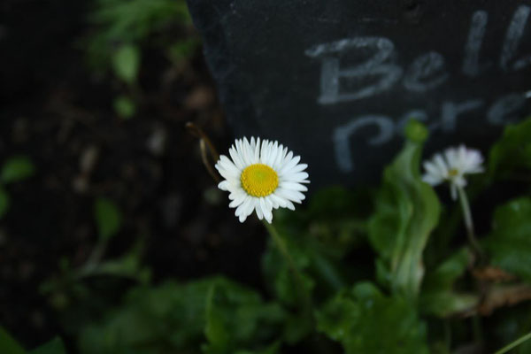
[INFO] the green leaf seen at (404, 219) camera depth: 230 millimeters
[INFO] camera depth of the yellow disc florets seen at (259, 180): 183 millimeters
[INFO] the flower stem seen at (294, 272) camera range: 210 millimeters
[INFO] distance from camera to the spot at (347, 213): 273 millimeters
